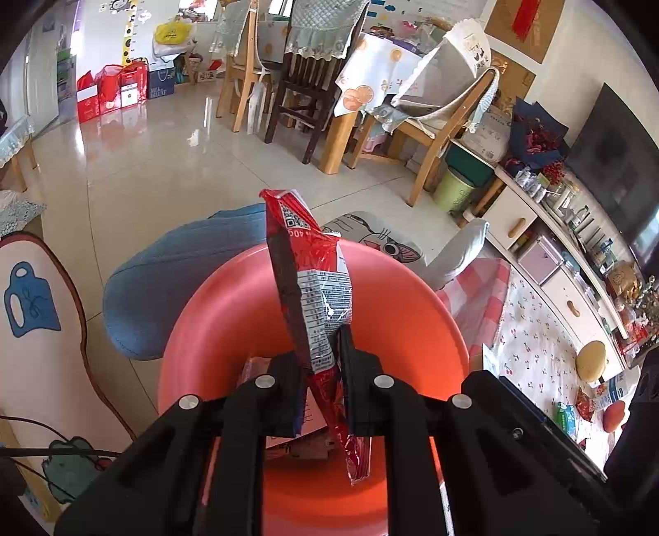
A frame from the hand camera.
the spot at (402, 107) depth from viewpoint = 1020 millimetres
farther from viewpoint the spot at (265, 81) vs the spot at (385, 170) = the spot at (385, 170)
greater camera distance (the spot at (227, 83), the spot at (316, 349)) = the spot at (227, 83)
